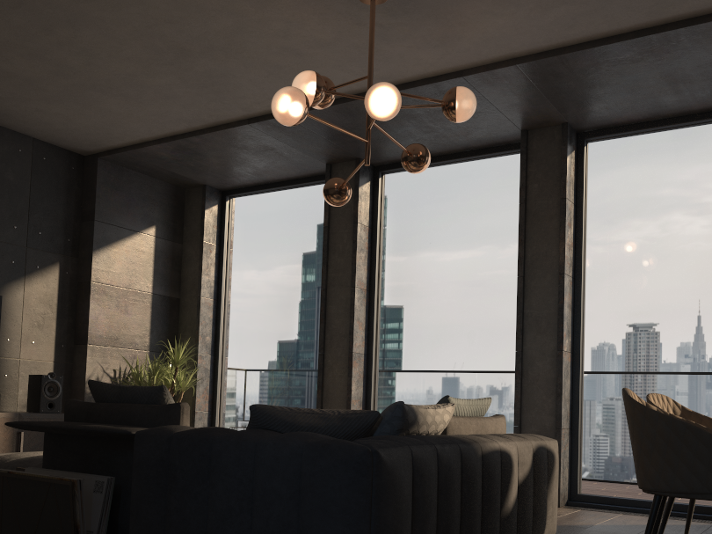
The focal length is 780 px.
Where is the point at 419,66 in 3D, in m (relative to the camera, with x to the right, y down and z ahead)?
(0.43, -1.36, 5.57)

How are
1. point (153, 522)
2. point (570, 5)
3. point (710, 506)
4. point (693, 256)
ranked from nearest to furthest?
point (153, 522)
point (570, 5)
point (710, 506)
point (693, 256)

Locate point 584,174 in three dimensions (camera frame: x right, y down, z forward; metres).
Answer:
(1.85, -0.73, 6.52)

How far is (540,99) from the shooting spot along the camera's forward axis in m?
5.96

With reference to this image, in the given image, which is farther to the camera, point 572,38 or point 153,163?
point 153,163

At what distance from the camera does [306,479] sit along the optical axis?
2525mm

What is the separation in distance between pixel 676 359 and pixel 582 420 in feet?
2.75

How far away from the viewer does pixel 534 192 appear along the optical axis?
254 inches

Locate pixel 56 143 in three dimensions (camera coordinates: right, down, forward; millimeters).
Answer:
(-2804, -1145, 7345)

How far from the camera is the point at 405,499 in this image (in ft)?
8.28

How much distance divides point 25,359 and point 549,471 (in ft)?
16.3

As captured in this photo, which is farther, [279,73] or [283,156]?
[283,156]

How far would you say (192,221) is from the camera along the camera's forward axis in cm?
843

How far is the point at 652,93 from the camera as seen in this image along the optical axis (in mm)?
5807

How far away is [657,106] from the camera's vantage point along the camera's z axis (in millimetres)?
6039

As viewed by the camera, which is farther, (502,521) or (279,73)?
(279,73)

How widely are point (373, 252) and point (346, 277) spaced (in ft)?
1.23

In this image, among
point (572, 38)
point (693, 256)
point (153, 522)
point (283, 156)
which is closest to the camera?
point (153, 522)

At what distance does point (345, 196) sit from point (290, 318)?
9.62ft

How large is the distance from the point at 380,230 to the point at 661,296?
2601 mm

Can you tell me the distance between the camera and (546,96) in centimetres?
589

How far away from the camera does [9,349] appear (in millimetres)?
6735

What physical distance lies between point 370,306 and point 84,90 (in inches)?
121
